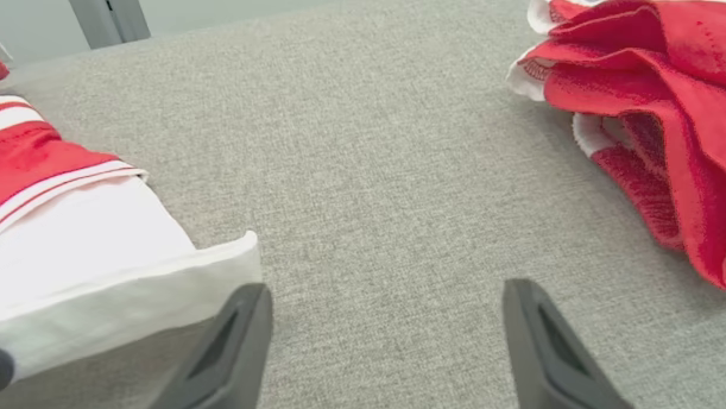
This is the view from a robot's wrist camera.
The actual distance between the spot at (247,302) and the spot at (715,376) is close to 5.7 in.
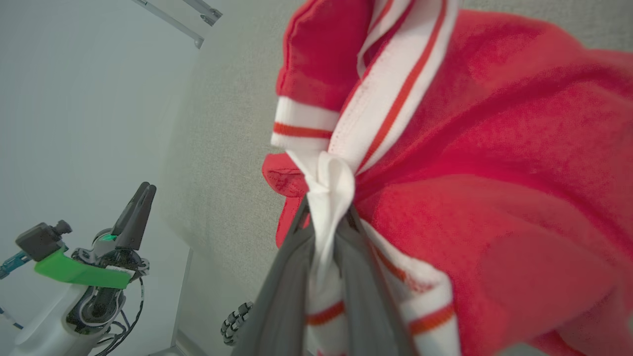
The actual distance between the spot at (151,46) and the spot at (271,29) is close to 24.8 in.
